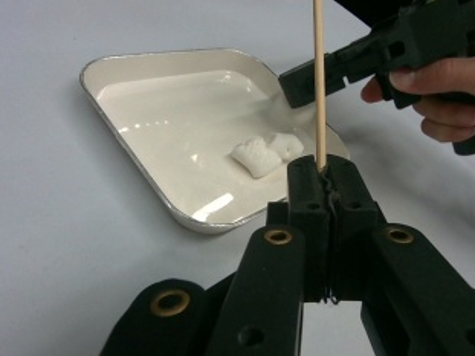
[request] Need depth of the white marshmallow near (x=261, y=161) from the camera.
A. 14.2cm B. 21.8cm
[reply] B. 21.8cm
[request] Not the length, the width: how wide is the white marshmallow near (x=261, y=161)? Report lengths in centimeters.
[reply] 1.8cm
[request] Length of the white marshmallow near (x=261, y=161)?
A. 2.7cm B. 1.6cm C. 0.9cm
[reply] A. 2.7cm
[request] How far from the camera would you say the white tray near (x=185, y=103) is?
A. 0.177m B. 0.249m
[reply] B. 0.249m
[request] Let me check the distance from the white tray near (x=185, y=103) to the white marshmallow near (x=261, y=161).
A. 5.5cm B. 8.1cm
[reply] B. 8.1cm
